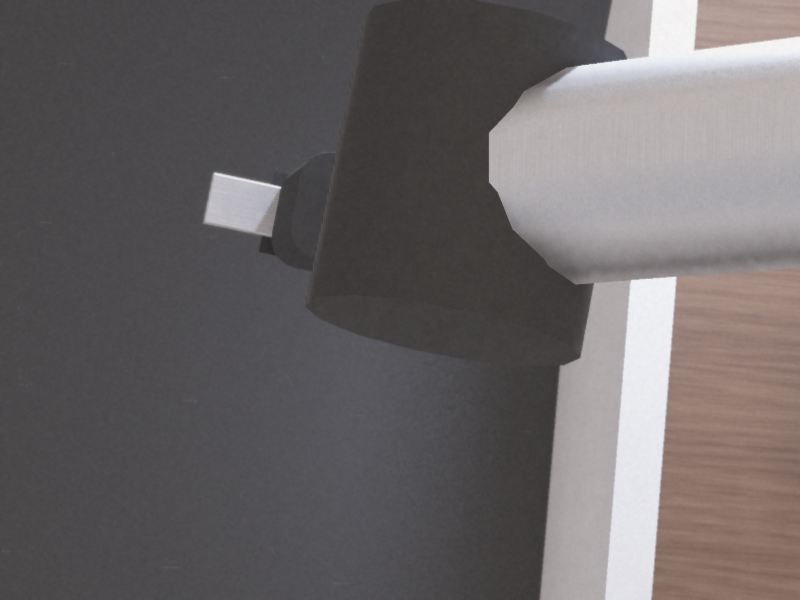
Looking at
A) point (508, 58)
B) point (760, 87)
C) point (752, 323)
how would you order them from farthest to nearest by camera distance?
1. point (752, 323)
2. point (508, 58)
3. point (760, 87)

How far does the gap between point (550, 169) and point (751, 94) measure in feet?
0.224

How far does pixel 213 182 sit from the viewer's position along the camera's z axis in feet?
3.240

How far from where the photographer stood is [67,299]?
2333 mm

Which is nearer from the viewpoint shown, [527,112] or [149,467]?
[527,112]

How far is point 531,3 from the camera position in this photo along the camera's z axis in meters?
2.377

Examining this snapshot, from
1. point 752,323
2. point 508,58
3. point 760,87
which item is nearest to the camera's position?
point 760,87

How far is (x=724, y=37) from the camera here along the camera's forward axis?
1405 millimetres

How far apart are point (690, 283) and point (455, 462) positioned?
3.072 feet

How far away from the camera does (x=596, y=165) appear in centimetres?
74.2

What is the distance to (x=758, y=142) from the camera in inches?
28.05

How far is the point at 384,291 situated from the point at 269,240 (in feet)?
0.790

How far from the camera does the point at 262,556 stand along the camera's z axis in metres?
2.281

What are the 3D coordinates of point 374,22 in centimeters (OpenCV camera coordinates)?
(-0.8, -8.9, 79.8)

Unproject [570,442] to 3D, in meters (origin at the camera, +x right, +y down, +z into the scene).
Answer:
(0.123, 0.103, 1.788)

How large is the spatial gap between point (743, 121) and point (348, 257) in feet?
0.441

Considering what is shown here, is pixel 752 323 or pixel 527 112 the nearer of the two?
pixel 527 112

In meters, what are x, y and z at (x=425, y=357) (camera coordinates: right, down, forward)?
(0.024, 0.054, 2.313)

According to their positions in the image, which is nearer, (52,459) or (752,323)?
(752,323)

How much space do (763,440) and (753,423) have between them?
0.035 ft

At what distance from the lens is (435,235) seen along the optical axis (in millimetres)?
760

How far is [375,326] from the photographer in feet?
2.668

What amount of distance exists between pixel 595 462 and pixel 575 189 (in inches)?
23.23
